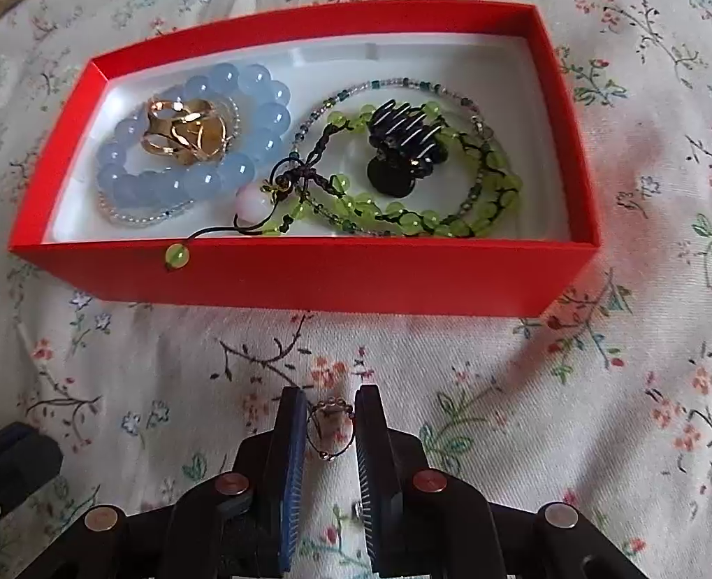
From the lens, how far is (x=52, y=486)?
14.7cm

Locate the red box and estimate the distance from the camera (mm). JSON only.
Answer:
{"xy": [388, 280], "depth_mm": 116}

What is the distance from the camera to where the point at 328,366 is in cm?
14.7

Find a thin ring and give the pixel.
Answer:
[330, 429]

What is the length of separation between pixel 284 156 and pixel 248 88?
34mm

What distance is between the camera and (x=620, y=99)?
0.518 ft

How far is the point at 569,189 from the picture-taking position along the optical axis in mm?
105

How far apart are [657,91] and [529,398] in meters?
0.161

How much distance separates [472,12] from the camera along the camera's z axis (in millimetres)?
123

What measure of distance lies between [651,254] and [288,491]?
147 millimetres

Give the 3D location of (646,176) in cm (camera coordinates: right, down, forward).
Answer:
(12.2, -4.7, 14.6)

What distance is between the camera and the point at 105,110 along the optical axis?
0.492 ft

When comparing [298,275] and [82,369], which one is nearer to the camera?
[298,275]

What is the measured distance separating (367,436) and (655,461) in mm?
109

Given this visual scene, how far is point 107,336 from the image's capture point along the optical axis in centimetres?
16.5

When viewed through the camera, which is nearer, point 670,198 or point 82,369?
point 670,198

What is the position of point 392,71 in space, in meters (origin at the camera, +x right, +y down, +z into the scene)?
(0.014, -0.077, 0.138)

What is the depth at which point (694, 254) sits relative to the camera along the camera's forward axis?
0.428ft
